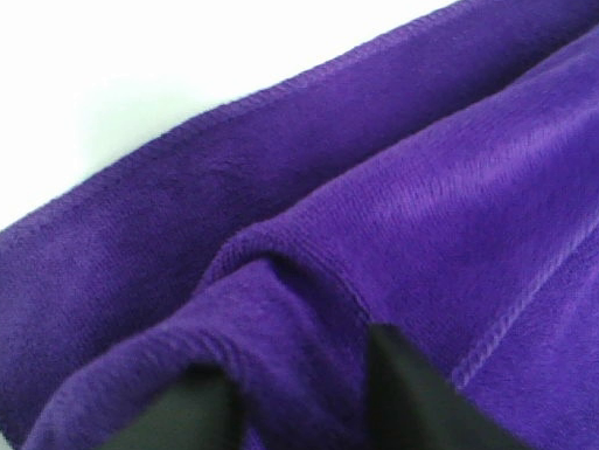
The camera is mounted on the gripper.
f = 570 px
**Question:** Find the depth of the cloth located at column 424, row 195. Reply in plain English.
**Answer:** 14.0 cm or so.

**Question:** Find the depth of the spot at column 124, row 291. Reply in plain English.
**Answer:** 16.5 cm or so.

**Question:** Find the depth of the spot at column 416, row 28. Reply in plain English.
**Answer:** 19.1 cm or so.

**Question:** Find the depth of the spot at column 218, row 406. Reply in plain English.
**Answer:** 9.1 cm or so.

